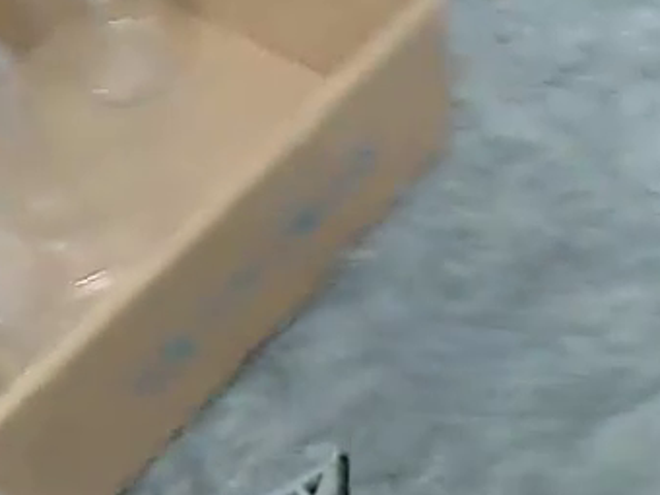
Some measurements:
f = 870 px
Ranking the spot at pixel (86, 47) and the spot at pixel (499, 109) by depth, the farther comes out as the spot at pixel (86, 47).
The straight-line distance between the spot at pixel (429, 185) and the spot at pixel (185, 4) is 11.3 centimetres.
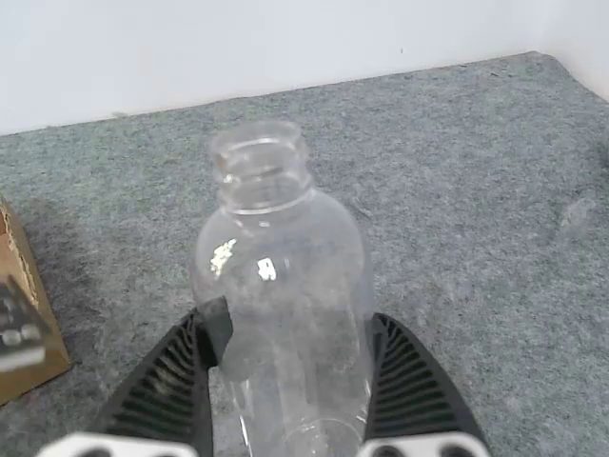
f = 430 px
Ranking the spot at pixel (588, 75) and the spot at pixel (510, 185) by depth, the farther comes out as the spot at pixel (588, 75).
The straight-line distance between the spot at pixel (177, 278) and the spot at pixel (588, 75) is 53.4 centimetres.
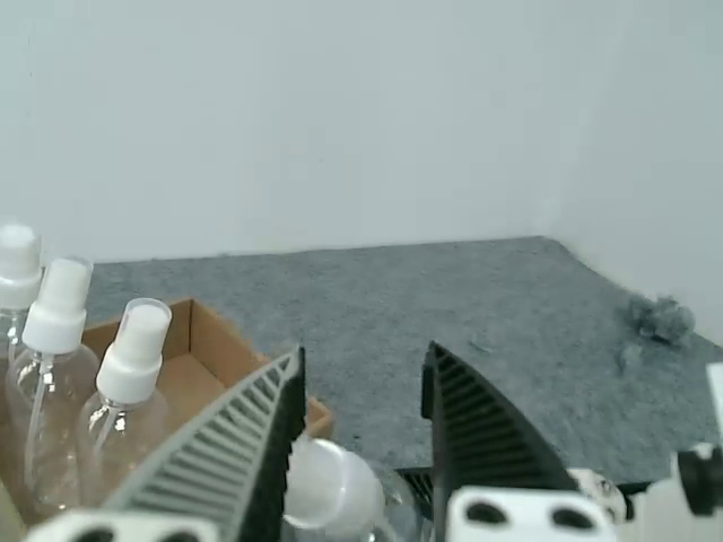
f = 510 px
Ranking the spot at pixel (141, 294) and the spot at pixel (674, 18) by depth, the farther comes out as the spot at pixel (674, 18).
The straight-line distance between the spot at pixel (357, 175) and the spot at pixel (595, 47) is 38.1 centimetres.
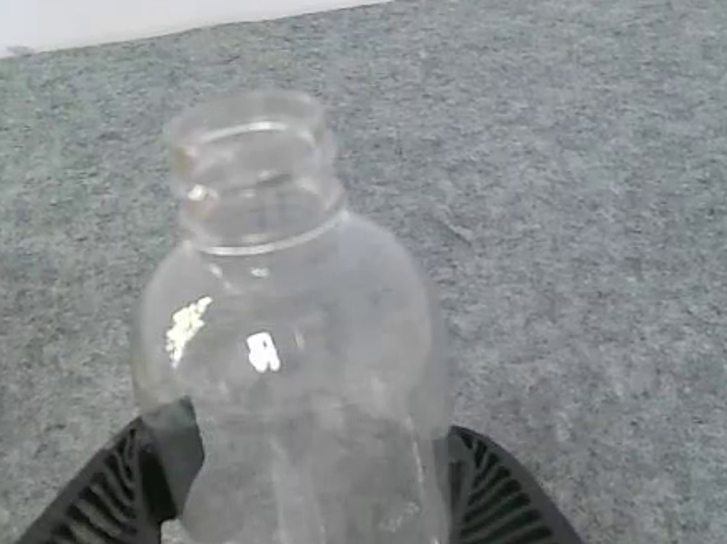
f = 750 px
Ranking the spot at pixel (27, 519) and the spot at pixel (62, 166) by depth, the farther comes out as the spot at pixel (62, 166).
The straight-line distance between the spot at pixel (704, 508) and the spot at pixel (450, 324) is 11.3 centimetres.
